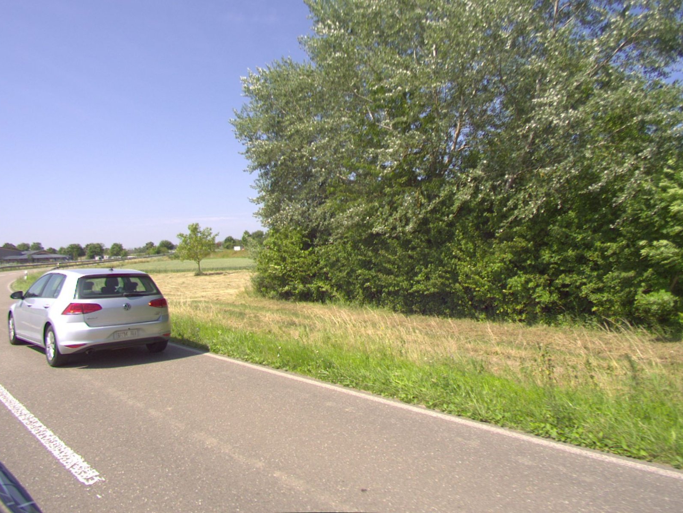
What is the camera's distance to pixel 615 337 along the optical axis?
36.5 ft

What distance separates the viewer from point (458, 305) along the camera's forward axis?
47.6 feet

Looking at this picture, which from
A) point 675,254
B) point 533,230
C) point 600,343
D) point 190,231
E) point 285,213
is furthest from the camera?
point 190,231

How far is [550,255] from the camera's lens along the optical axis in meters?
12.4

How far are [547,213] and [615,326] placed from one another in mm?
3574

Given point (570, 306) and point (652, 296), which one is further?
point (570, 306)

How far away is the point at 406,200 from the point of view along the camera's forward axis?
14304 millimetres

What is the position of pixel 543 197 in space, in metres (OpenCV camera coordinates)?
(6.11, -1.72, 13.08)

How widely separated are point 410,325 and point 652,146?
798 centimetres

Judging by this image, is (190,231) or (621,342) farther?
(190,231)

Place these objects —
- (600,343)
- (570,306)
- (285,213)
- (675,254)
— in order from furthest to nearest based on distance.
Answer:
1. (285,213)
2. (570,306)
3. (600,343)
4. (675,254)

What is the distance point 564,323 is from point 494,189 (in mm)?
4758

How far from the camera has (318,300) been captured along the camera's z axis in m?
20.4

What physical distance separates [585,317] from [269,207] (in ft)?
46.4

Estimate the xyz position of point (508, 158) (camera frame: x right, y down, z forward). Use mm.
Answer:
(5532, -3156, 14271)

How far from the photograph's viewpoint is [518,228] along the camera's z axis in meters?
12.3

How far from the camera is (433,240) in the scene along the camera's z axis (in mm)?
14813

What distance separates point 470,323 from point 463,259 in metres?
2.00

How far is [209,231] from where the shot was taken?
177ft

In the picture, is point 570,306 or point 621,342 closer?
point 621,342

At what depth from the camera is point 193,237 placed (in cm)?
5225

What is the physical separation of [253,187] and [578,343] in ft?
52.6

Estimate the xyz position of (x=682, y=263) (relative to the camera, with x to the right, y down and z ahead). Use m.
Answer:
(8.01, 0.15, 10.25)
